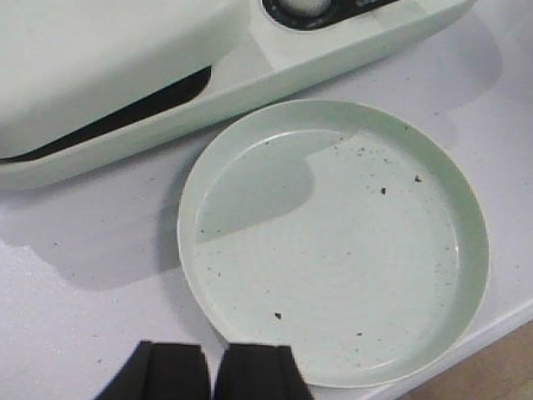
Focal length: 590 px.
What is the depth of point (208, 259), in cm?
36.0
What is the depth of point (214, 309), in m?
0.345
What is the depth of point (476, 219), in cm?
36.7
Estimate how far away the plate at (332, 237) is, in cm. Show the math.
Actual span ≈ 18.7 cm
Edge pixels: (194, 167), (474, 314)
Span in pixels = sqrt((474 - 194)^2 + (314 - 167)^2) = 316 px
Depth = focal length * actual span / span in pixels = 590 * 18.7 / 316 = 34.9 cm
